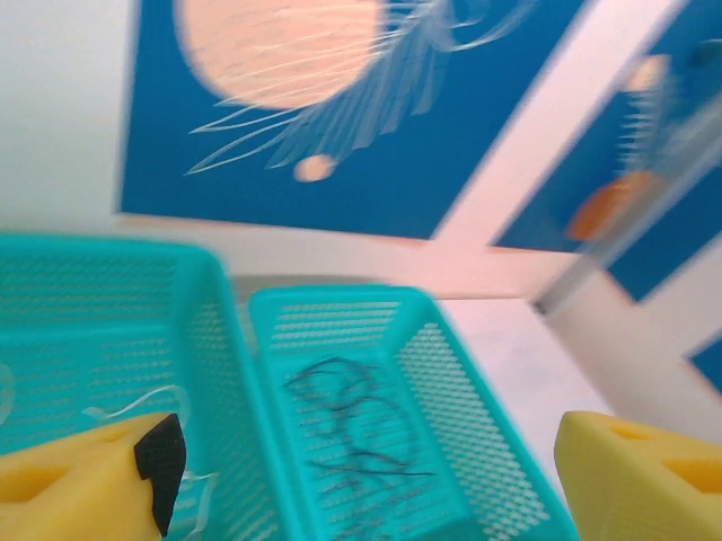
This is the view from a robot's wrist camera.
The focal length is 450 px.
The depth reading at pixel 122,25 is 0.329 m.
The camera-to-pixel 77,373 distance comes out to 0.432 m.
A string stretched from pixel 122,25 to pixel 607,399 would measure 0.924 m.
